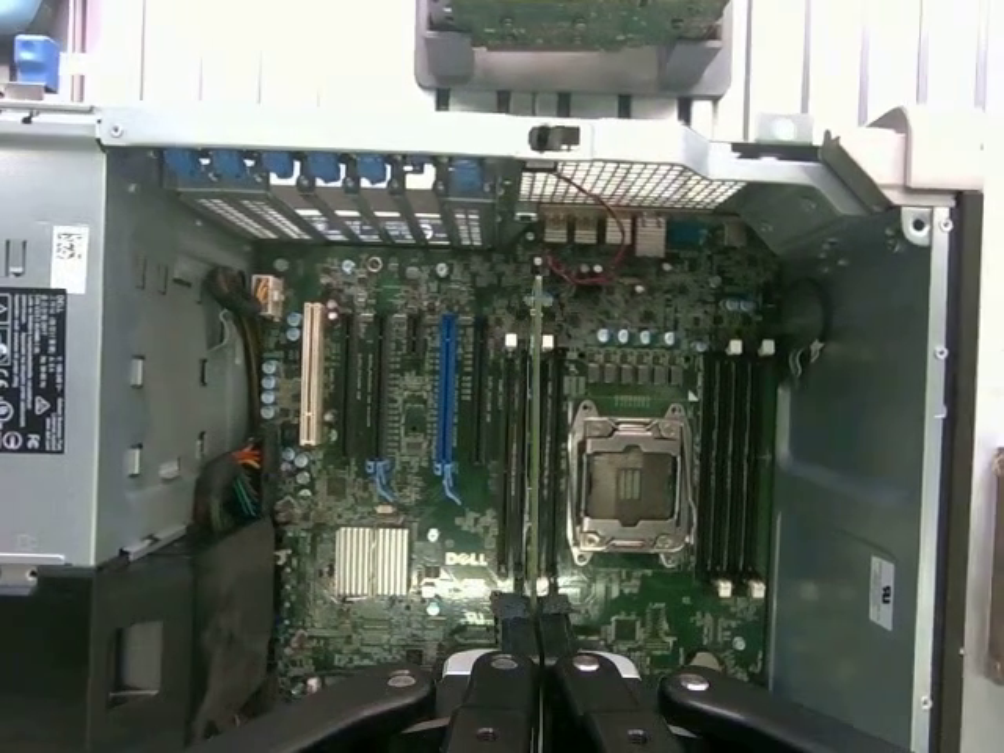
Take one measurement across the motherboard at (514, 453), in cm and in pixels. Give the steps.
Physical size ≈ 30.4 cm
Edge pixels: (283, 462), (771, 444)
Size in pixels = √((771 − 283)² + (462 − 444)²) = 488 px
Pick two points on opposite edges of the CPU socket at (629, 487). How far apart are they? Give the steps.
Physical size ≈ 8.4 cm
Edge pixels: (629, 552), (631, 417)
Size in pixels = √((631 − 629)² + (552 − 417)²) = 135 px
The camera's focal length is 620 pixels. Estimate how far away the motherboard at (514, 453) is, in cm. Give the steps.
Distance from the camera = focal length × physical size ÷ size in pixels = 620 × 30.4 ÷ 488 = 38.6 cm
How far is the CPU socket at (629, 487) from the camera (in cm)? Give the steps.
Distance from the camera = focal length × physical size ÷ size in pixels = 620 × 8.4 ÷ 135 = 38.6 cm
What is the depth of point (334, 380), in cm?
38.4
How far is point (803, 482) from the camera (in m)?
0.36
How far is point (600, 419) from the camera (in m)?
0.38
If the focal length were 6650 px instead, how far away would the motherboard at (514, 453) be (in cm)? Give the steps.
Distance from the camera = focal length × physical size ÷ size in pixels = 6650 × 30.4 ÷ 488 = 414.3 cm
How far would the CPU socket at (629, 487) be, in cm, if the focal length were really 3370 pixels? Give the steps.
Distance from the camera = focal length × physical size ÷ size in pixels = 3370 × 8.4 ÷ 135 = 209.7 cm
